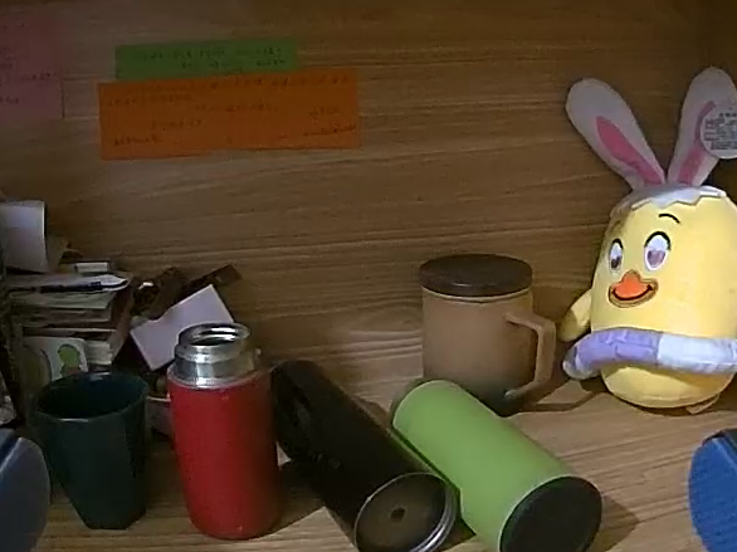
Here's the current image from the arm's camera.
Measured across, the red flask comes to 58 mm.
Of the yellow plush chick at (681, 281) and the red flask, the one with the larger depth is the yellow plush chick.
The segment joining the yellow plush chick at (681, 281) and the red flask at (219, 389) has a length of 345 mm.
